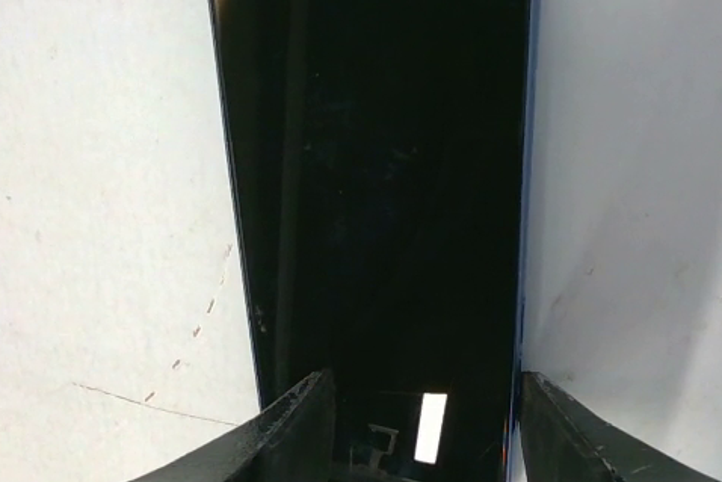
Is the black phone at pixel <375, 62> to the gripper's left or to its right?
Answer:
left
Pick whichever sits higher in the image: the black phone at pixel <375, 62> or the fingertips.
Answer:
The black phone at pixel <375, 62>.
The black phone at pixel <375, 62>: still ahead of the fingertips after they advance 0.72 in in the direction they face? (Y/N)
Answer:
Y.
